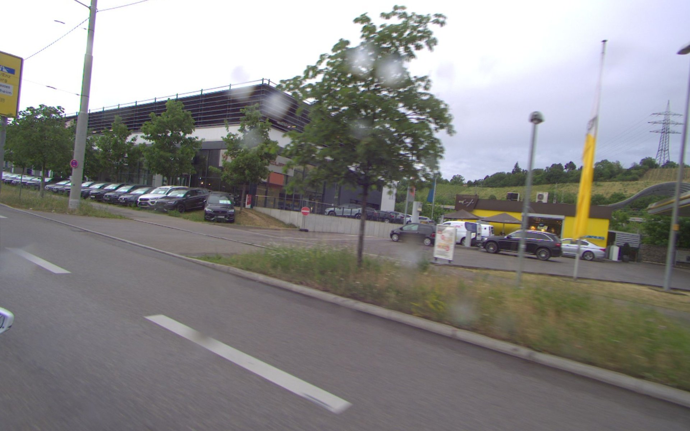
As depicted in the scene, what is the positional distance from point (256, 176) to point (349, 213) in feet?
33.0

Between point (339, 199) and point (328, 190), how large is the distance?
4081 cm

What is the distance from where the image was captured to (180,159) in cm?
3040

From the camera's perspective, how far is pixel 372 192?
9634 mm

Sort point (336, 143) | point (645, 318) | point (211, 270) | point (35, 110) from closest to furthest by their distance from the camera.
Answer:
point (645, 318)
point (211, 270)
point (336, 143)
point (35, 110)

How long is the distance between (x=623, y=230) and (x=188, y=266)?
52.3 m

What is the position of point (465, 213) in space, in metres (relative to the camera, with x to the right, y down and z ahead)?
(10.51, -1.00, 31.43)

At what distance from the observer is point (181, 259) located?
9759mm

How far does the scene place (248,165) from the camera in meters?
25.1

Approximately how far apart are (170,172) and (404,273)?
2835 centimetres

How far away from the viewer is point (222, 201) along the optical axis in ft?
74.6

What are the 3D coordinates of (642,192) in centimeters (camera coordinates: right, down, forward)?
(2302, -246, 2761)

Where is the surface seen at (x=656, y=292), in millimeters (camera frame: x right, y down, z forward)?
(10150, 2131, 11623)

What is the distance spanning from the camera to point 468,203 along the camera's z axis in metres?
34.0

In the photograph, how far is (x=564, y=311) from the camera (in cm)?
625

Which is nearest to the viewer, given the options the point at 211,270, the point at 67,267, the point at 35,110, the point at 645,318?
the point at 645,318

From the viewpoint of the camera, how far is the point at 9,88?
22323 millimetres

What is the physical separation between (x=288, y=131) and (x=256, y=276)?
129 inches

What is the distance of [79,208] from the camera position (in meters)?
18.9

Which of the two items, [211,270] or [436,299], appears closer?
[436,299]

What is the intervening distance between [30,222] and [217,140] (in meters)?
28.0

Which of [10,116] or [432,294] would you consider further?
[10,116]

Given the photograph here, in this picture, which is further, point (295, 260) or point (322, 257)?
point (295, 260)
